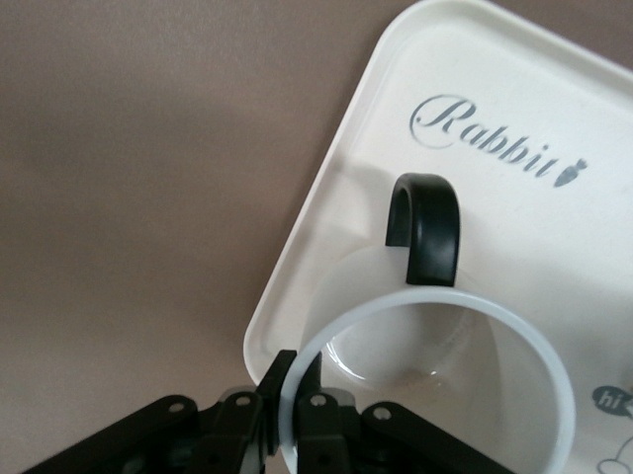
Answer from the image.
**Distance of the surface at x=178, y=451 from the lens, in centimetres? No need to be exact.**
11

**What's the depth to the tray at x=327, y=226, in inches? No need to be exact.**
8

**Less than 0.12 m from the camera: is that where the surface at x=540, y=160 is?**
no

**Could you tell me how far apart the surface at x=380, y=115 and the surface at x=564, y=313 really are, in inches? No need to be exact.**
6

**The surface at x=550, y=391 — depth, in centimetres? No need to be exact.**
13

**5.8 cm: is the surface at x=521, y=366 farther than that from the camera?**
yes

